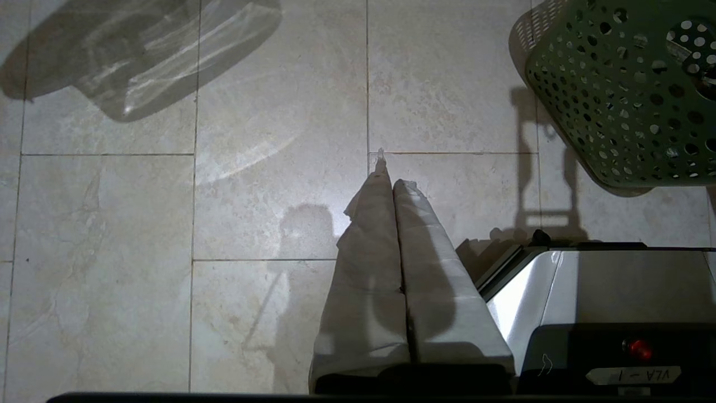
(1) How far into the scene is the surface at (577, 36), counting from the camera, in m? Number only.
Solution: 0.537
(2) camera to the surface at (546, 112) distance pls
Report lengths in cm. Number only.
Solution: 71.9
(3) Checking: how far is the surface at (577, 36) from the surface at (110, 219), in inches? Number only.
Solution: 33.5
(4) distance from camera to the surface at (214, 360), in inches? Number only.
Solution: 26.3
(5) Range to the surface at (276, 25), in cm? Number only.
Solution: 72.0
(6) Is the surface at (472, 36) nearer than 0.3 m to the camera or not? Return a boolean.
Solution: False
